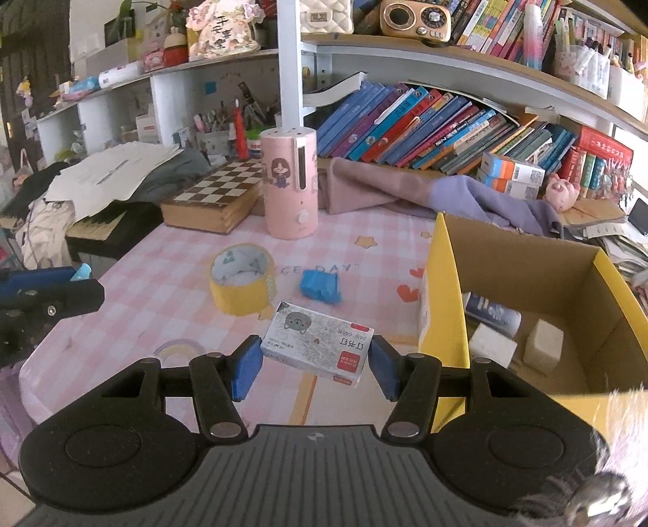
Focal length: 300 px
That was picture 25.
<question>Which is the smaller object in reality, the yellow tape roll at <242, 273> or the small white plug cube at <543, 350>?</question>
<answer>The small white plug cube.</answer>
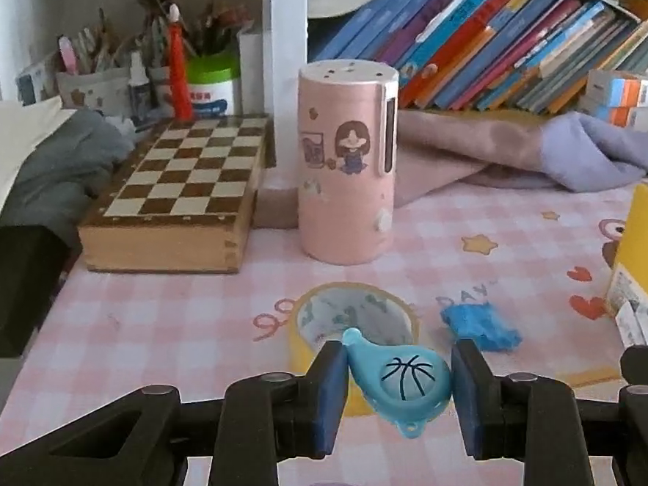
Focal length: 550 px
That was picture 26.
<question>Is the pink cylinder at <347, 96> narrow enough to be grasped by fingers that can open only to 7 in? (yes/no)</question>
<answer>Yes.</answer>
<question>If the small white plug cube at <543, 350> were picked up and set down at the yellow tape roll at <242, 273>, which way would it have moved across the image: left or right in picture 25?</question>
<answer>Left.</answer>
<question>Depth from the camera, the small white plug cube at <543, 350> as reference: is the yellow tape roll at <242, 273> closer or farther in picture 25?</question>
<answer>Farther.</answer>
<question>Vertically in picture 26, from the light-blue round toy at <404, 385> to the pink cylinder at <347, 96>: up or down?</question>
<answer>Up.</answer>
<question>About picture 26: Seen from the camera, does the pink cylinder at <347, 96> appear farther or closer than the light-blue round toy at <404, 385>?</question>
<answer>Farther.</answer>
